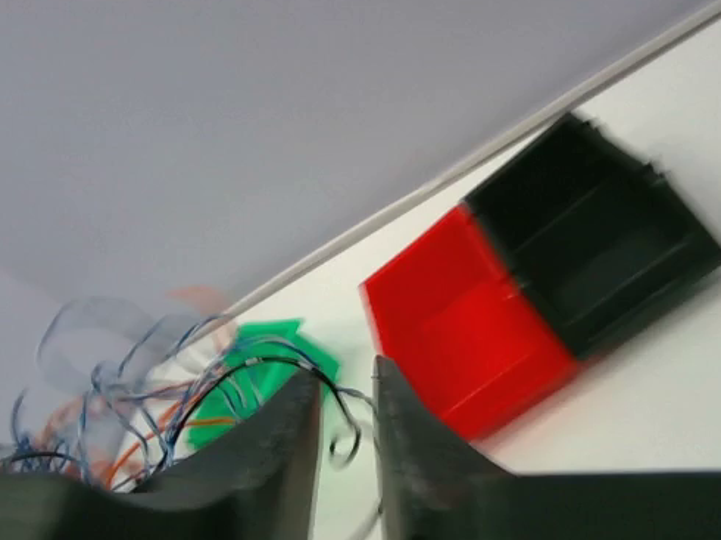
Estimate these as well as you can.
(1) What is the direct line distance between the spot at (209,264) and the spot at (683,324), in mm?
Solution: 679 mm.
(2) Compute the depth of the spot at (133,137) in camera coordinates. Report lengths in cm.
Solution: 73.2 cm.
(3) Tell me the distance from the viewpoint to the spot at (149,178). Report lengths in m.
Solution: 0.777 m.
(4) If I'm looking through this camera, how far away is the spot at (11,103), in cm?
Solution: 70.4 cm.
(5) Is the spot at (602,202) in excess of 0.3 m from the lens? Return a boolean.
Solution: True
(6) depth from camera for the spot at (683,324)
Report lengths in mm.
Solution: 383 mm.
